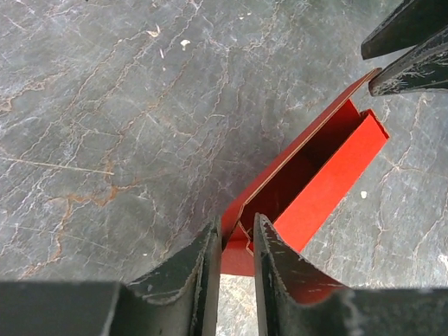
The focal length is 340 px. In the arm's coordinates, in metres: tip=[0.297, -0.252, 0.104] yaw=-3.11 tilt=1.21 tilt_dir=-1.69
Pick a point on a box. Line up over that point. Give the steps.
Box: at (302, 206)
Spot straight below the gripper: (228, 227)
Gap right in the image: about 0.042 m
Gap up in the image: about 0.014 m
Image right, in the arm's axes = (cos(yaw), sin(yaw)) = (cos(-3.11), sin(-3.11)) = (-1.000, -0.032)
Image up, in the arm's axes = (-sin(yaw), cos(yaw)) = (0.032, -1.000)
Move = gap right * image right + gap up * image up = 0.042 * (-1.000, -0.032) + 0.014 * (0.032, -1.000) = (-0.042, -0.015) m
New position = tip + move = (0.297, -0.252) + (-0.042, -0.015) = (0.255, -0.267) m
Length of the move = sqrt((-0.042)^2 + (-0.015)^2) = 0.045 m
Lined up before the move (within 0.02 m)? 0.045 >= 0.02, so no
